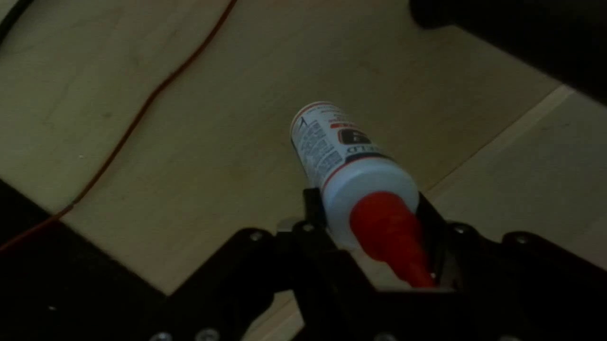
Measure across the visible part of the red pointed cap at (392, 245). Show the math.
Physical size: about 2.3 cm
Edges: (376, 259), (420, 224)
Size in the image = sqrt((420 - 376)^2 + (259 - 224)^2) = 56 px
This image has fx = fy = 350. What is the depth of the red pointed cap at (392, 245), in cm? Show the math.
Depth = focal length * physical size / size in the image = 350 * 2.3 / 56 = 14.4 cm
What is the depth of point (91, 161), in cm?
22.6
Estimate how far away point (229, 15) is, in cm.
21.6
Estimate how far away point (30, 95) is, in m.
0.200
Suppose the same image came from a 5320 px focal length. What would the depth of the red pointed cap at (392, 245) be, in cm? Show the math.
Depth = focal length * physical size / size in the image = 5320 * 2.3 / 56 = 218.5 cm
